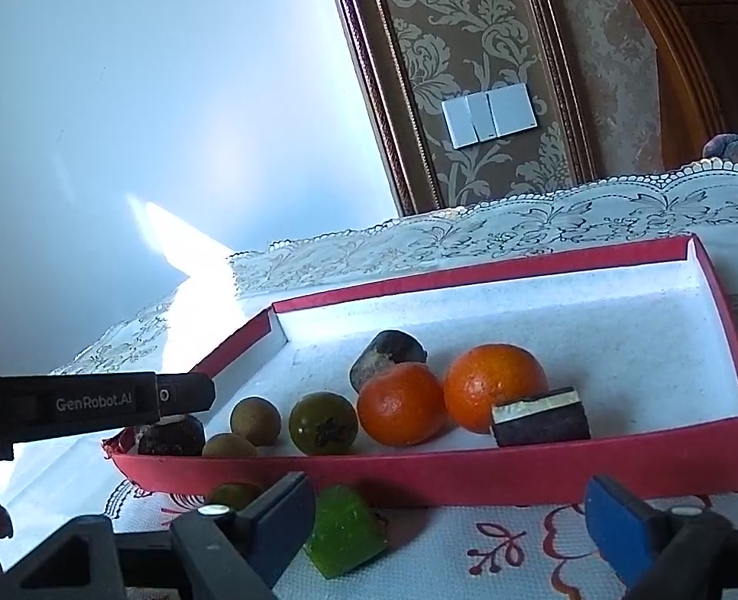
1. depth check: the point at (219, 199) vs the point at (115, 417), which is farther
Probably the point at (219, 199).
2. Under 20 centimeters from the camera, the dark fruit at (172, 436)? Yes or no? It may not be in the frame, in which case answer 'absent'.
No
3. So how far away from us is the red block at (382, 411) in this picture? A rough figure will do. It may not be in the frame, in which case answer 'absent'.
absent
